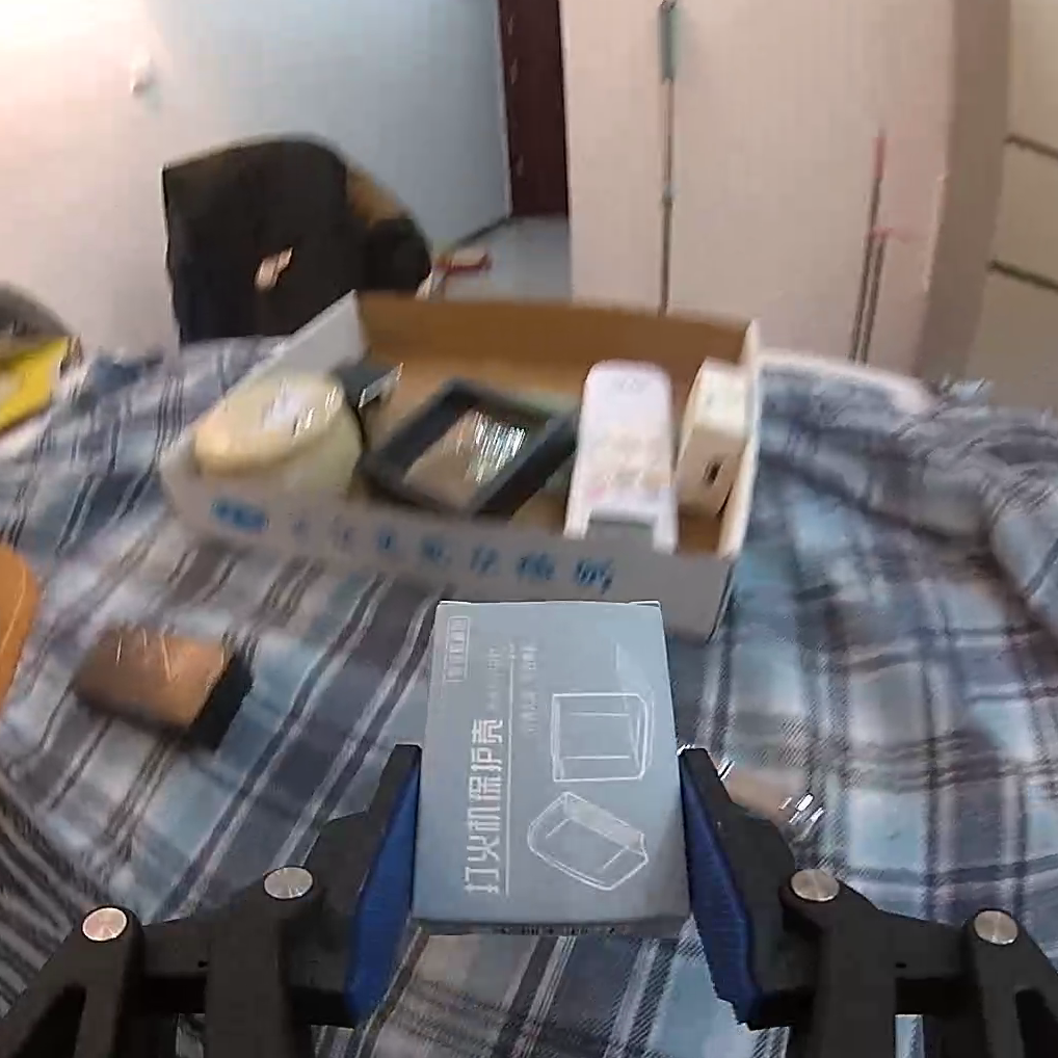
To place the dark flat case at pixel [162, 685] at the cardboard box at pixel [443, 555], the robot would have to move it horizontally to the right in the image.
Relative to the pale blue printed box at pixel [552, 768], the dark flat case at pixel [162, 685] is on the left in the image.
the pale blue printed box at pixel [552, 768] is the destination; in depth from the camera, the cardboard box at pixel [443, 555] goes closer
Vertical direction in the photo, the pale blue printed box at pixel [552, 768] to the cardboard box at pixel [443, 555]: up.
